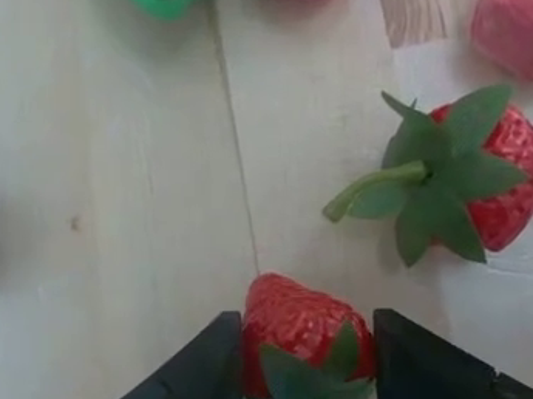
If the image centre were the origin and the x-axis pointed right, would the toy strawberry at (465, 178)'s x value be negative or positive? positive
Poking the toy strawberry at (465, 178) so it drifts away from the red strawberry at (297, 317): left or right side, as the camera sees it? left
